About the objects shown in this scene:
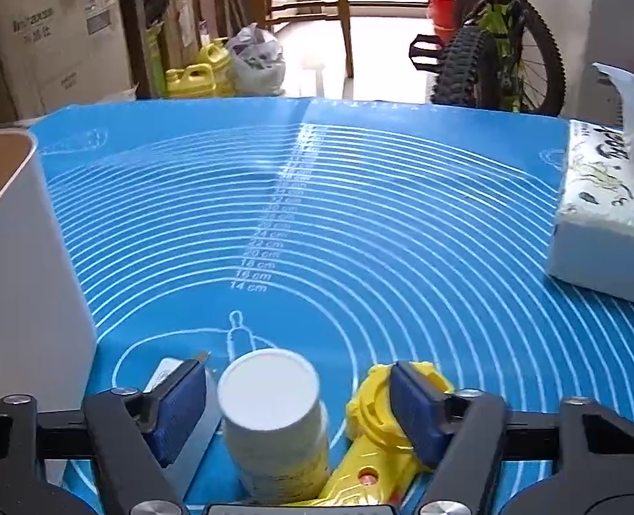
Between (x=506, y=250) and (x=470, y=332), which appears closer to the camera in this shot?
(x=470, y=332)

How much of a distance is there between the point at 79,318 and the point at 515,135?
375mm

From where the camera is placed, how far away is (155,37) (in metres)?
1.270

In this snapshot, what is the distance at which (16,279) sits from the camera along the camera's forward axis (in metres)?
0.152

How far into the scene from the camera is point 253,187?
35.4cm

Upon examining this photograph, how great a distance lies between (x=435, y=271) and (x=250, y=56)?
4.952 feet

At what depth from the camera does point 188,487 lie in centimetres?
17.6

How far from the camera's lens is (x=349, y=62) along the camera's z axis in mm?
1766

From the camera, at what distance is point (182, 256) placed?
0.296m

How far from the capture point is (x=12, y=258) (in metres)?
0.148

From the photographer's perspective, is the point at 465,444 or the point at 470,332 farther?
the point at 470,332

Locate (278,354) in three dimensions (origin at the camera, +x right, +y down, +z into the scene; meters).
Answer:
(-0.013, 0.032, 0.161)

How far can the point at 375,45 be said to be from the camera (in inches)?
84.98

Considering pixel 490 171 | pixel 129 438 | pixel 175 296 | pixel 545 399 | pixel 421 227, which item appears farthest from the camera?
pixel 490 171

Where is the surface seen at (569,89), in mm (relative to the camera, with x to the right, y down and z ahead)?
(723, -478, 1217)

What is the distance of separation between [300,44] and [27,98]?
1539 millimetres

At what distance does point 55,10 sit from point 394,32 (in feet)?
6.421

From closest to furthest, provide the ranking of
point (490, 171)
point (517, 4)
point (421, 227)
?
point (421, 227)
point (490, 171)
point (517, 4)

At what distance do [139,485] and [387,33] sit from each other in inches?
102.32

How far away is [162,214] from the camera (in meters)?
0.333

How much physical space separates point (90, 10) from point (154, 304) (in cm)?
91.5

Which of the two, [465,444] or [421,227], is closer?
[465,444]

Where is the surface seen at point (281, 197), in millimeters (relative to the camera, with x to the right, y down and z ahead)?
(-25, -42, 342)
